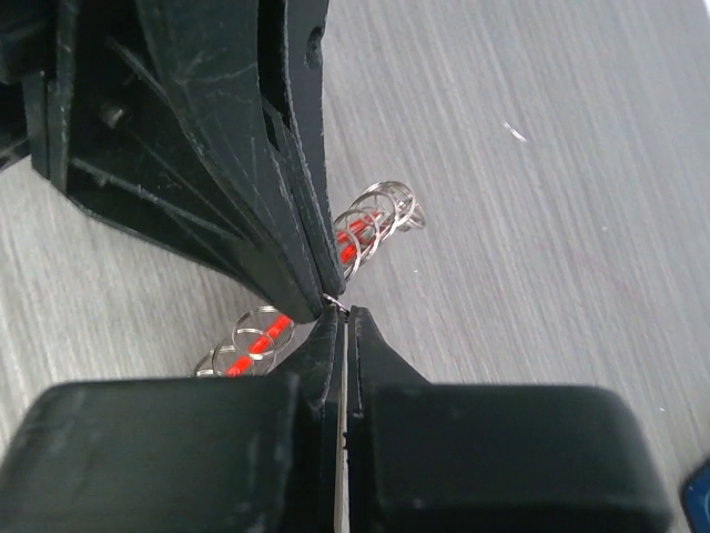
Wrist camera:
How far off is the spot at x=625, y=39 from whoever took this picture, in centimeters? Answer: 40.9 cm
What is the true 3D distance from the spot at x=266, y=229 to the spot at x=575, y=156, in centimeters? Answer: 33.7 cm
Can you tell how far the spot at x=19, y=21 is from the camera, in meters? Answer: 0.063 m
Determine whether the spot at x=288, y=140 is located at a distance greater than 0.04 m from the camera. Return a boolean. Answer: True
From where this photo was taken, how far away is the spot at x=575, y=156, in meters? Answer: 0.359 m
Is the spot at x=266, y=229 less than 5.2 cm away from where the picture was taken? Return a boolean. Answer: False
